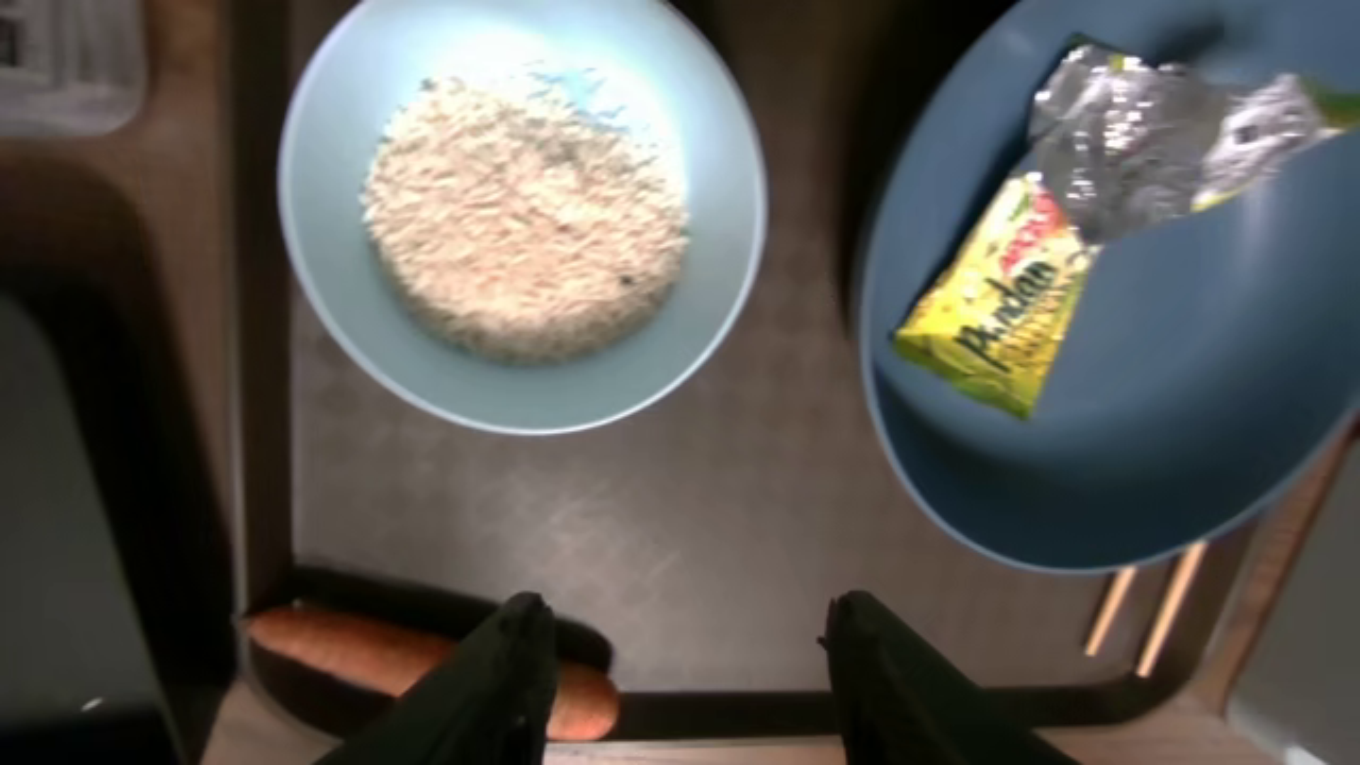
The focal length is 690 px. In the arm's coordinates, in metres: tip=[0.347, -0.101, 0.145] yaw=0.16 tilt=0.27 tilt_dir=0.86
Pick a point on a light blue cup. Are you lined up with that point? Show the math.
Light blue cup: pixel (404, 41)
Going straight down, the gripper lands at: (601, 393)
Gap right in the picture ≈ -0.049 m
Gap up in the picture ≈ 0.094 m
Picture right, in the arm's axes = (cos(yaw), sin(yaw)) = (cos(0.16), sin(0.16)) = (0.987, 0.159)
Picture up, in the arm's axes = (-sin(yaw), cos(yaw)) = (-0.159, 0.987)
Move = gap right × picture right + gap up × picture up = -0.049 × (0.987, 0.159) + 0.094 × (-0.159, 0.987) = (-0.063, 0.085) m
New position = tip + move = (0.347, -0.101) + (-0.063, 0.085) = (0.284, -0.016) m
Length of the move = √((-0.063)² + 0.085²) = 0.106 m
Lined up (within 0.02 m)? 0.106 ≥ 0.02, so no
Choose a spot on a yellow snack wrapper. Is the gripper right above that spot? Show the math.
Yellow snack wrapper: pixel (984, 328)
Going straight down, the gripper lands at: (601, 393)
Gap right in the picture ≈ 0.139 m
Gap up in the picture ≈ 0.010 m
Picture right, in the arm's axes = (cos(yaw), sin(yaw)) = (cos(0.16), sin(0.16)) = (0.987, 0.159)
Picture up, in the arm's axes = (-sin(yaw), cos(yaw)) = (-0.159, 0.987)
Move = gap right × picture right + gap up × picture up = 0.139 × (0.987, 0.159) + 0.010 × (-0.159, 0.987) = (0.136, 0.032) m
New position = tip + move = (0.347, -0.101) + (0.136, 0.032) = (0.483, -0.069) m
Length of the move = √(0.136² + 0.032²) = 0.140 m
Lined up (within 0.02 m)? 0.140 ≥ 0.02, so no
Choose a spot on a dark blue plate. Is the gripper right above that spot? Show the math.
Dark blue plate: pixel (1201, 389)
Going straight down, the gripper lands at: (601, 393)
Gap right in the picture ≈ 0.235 m
Gap up in the picture ≈ -0.016 m
Picture right, in the arm's axes = (cos(yaw), sin(yaw)) = (cos(0.16), sin(0.16)) = (0.987, 0.159)
Picture up, in the arm's axes = (-sin(yaw), cos(yaw)) = (-0.159, 0.987)
Move = gap right × picture right + gap up × picture up = 0.235 × (0.987, 0.159) + (-0.016) × (-0.159, 0.987) = (0.234, 0.022) m
New position = tip + move = (0.347, -0.101) + (0.234, 0.022) = (0.581, -0.079) m
Length of the move = √(0.234² + 0.022²) = 0.235 m
Lined up (within 0.02 m)? 0.235 ≥ 0.02, so no
